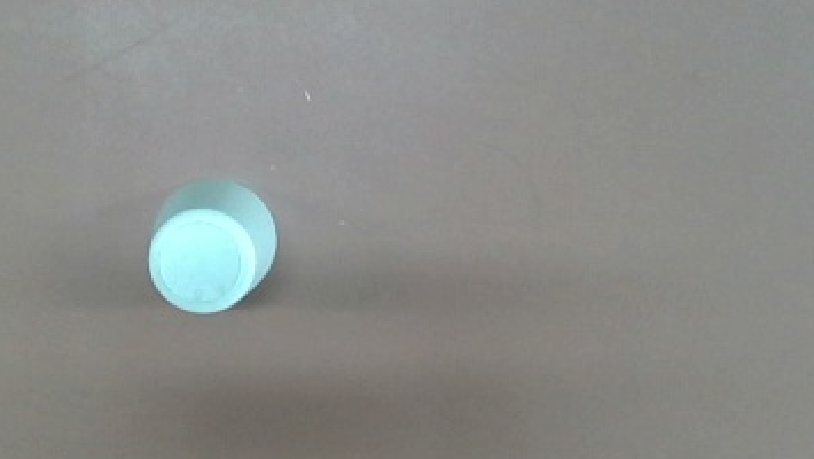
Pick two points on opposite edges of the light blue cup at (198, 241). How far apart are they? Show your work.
Real size ≈ 6.4 cm
Opposite edges: (158, 221), (265, 274)
Size in pixels = √((265 - 158)² + (274 - 221)²) = 119 px
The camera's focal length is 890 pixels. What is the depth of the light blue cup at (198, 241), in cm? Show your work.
Distance from the camera = focal length × real size / size in pixels = 890 × 6.4 / 119 = 47.9 cm
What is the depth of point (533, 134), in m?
0.540
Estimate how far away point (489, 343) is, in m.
0.558
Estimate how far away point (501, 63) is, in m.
0.534
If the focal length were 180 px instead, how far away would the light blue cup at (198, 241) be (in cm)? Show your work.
Distance from the camera = focal length × real size / size in pixels = 180 × 6.4 / 119 = 9.7 cm
